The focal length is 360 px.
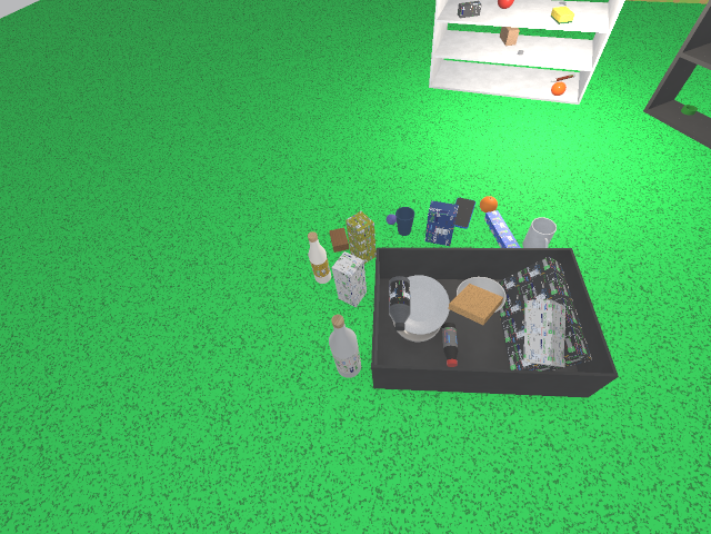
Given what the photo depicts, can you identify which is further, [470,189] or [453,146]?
[453,146]

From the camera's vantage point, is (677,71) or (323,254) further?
(677,71)

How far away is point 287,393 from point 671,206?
62.20 inches

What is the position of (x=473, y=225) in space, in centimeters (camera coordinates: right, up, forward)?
(46.3, 16.3, 142.0)

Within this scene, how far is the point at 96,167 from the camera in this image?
184.7cm

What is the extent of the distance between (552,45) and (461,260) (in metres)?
1.47

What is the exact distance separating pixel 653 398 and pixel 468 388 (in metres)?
0.51

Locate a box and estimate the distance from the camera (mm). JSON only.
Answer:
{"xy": [500, 230], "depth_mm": 1345}

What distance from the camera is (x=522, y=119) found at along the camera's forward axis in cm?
180.0

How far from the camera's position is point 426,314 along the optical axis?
3.782ft

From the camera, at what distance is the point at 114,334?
125.7 cm

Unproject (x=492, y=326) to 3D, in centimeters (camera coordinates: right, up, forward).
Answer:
(43.9, -19.0, 115.9)

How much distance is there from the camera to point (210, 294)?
1.32 metres

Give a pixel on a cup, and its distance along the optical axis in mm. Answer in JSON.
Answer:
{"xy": [404, 225], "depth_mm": 1355}

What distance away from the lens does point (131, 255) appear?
1.47 metres

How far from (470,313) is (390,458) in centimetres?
46.1

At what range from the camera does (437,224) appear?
129.4cm

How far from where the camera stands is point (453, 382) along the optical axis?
38.79 inches

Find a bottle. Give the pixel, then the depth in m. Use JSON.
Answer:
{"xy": [399, 302], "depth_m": 1.058}

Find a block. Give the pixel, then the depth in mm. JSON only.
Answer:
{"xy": [339, 239], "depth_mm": 1383}

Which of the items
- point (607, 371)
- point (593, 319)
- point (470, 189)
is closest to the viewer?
point (607, 371)
